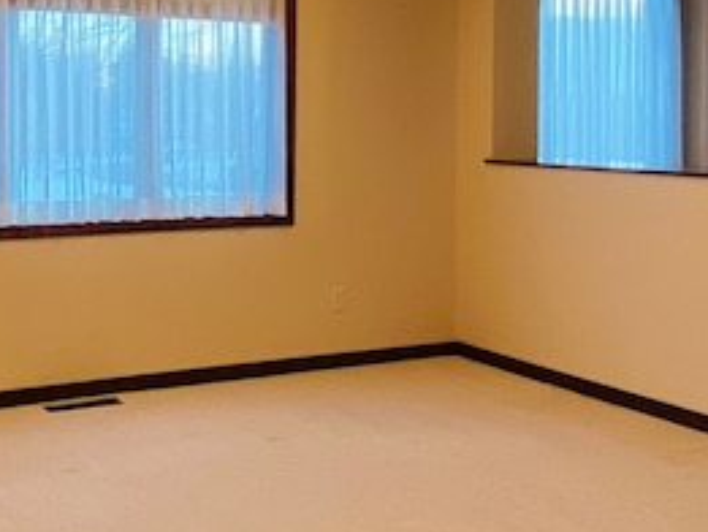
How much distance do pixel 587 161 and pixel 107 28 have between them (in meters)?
3.04

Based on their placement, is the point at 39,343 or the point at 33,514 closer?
the point at 33,514

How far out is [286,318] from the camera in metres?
5.49

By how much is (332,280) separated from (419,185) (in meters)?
0.69

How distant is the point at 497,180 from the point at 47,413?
97.2 inches

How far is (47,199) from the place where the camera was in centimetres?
474

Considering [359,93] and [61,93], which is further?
[359,93]

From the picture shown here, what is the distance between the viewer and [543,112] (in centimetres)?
634

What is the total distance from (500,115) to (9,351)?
8.71 feet

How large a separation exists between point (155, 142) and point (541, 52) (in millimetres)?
2377

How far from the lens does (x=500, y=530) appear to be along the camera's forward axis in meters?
3.54

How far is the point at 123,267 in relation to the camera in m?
4.97

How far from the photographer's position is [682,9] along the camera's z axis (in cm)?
711

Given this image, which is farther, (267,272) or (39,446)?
(267,272)

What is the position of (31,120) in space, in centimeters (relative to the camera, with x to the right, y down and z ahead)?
(-135, -60, 464)

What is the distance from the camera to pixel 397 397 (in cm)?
510

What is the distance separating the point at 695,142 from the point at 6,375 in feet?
14.7

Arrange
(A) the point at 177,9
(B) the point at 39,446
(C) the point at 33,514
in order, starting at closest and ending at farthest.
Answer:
1. (C) the point at 33,514
2. (B) the point at 39,446
3. (A) the point at 177,9

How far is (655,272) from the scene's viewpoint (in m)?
4.95

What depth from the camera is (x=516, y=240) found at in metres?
5.66

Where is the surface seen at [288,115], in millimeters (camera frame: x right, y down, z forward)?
(-311, -717, 5376)

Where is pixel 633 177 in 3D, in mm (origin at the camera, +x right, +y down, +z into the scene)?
(1189, -390, 5038)

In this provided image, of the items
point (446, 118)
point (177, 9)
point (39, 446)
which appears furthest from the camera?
point (446, 118)
